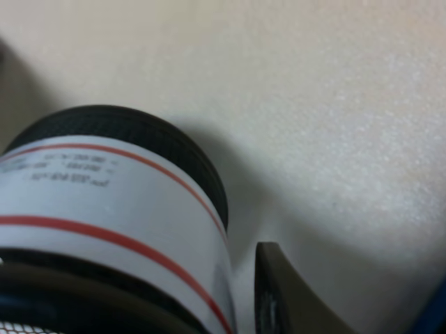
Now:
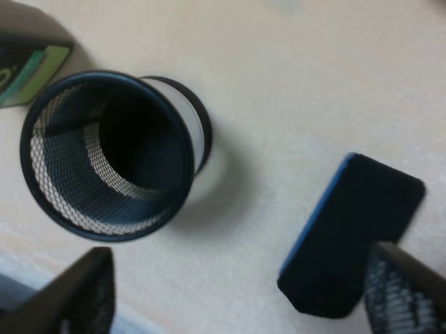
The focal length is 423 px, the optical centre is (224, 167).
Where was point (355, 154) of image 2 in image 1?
out of view
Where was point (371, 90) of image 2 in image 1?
out of view
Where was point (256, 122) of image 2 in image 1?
[318, 163]
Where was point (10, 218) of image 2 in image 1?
out of view
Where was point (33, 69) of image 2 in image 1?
out of view
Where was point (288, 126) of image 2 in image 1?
[377, 169]
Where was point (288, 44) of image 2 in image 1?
[379, 21]
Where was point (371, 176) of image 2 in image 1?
out of view
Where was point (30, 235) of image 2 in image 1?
out of view
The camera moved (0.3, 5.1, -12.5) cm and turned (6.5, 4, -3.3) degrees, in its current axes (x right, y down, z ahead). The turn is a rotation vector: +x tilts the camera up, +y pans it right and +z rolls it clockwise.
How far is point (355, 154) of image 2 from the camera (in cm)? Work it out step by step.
In image 1: out of view, so can't triangulate
Depth ≈ 28.5 cm
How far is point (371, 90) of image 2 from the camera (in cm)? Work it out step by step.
In image 1: out of view, so can't triangulate
Depth ≈ 28.1 cm
